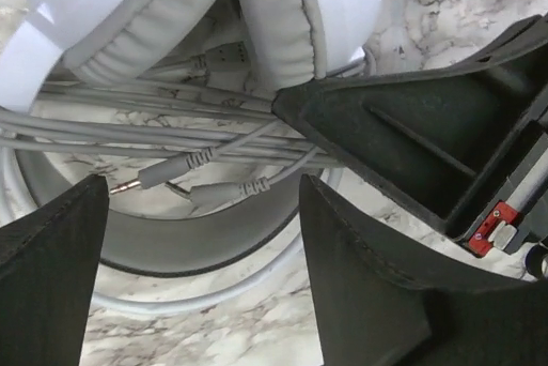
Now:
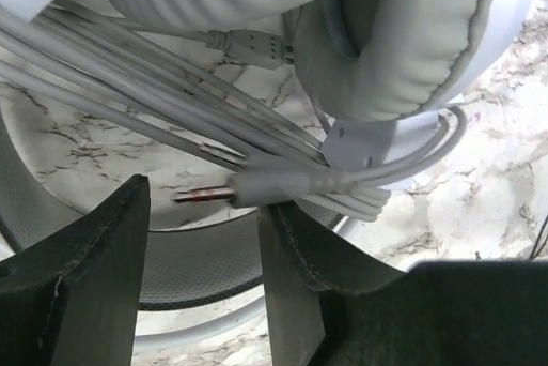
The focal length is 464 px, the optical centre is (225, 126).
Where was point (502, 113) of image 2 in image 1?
hidden
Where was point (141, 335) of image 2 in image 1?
[185, 299]
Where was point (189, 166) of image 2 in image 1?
hidden
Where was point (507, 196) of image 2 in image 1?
hidden
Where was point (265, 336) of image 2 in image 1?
[295, 292]
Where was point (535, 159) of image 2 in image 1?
hidden
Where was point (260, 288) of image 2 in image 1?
[276, 252]
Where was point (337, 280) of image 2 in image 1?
on the gripper
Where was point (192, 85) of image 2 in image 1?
[166, 102]
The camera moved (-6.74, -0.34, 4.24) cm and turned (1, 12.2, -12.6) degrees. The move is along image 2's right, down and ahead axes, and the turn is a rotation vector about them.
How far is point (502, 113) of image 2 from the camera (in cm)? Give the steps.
Match in image 1: hidden, so can't triangulate
Estimated depth ≈ 28.6 cm
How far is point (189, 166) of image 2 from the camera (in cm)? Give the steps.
Match in image 1: hidden, so can't triangulate
Estimated depth ≈ 21.5 cm
